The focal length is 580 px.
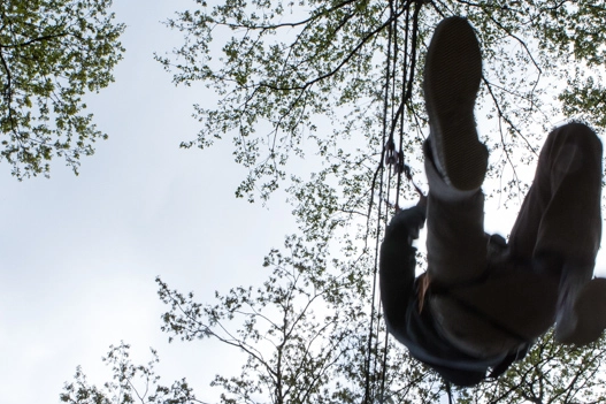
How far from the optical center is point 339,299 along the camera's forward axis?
9986 millimetres

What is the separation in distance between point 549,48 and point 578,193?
271 inches

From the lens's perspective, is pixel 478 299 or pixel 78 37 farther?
pixel 78 37

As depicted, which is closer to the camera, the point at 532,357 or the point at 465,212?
the point at 465,212

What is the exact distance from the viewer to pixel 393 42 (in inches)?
147

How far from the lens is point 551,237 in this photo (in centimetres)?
288

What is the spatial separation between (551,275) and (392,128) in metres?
1.36

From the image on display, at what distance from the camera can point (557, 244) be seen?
287cm

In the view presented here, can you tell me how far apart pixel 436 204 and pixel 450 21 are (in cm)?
84

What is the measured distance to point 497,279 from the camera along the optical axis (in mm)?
2917

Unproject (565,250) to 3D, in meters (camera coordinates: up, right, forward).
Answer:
(-0.25, 1.28, 2.87)

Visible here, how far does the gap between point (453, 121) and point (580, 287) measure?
1099 mm

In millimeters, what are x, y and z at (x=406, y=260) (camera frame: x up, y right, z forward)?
(-344, 588, 3306)

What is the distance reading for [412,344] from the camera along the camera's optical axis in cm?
324

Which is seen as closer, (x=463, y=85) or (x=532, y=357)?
(x=463, y=85)

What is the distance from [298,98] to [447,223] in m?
6.58

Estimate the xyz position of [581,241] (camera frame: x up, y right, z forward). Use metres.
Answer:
(-0.20, 1.35, 2.85)

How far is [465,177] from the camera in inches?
105

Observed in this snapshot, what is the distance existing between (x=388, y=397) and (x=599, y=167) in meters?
7.23

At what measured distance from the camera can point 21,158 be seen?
26.9 ft

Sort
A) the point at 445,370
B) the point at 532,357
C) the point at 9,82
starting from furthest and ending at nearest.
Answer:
the point at 532,357
the point at 9,82
the point at 445,370

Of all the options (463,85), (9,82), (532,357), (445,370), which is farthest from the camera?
(532,357)

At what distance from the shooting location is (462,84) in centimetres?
260
